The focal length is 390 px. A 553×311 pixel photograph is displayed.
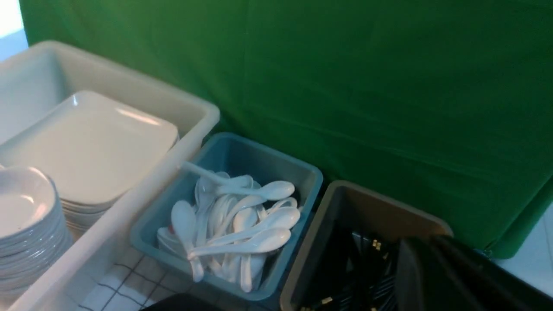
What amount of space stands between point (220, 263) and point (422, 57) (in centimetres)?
40.1

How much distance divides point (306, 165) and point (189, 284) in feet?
0.929

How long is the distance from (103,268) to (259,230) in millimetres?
235

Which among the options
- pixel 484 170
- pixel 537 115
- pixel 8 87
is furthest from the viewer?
pixel 8 87

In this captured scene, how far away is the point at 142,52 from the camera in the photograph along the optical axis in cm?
71.1

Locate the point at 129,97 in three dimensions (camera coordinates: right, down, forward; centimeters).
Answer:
(-29.7, -12.5, 75.7)

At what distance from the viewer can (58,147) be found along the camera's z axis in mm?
666

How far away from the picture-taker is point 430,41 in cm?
51.1

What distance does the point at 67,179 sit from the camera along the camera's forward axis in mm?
625

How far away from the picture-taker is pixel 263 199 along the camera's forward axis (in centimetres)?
66.2

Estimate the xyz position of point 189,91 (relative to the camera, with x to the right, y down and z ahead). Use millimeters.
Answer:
(-175, -132, 725)

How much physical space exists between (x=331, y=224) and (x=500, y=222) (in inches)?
10.92

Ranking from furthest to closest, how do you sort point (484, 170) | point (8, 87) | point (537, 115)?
point (8, 87) → point (484, 170) → point (537, 115)

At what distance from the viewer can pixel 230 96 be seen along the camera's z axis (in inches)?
27.35

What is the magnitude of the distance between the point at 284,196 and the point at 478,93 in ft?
1.114

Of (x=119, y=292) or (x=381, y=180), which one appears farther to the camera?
(x=381, y=180)

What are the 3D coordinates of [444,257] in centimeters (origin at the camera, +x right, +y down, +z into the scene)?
(3.9, 2.3, 9.5)

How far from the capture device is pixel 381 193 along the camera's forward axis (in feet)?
2.298

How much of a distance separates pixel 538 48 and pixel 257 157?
18.20 inches

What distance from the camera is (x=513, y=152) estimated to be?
564 millimetres

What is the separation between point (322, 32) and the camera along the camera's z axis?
556 mm

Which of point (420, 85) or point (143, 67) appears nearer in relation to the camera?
point (420, 85)
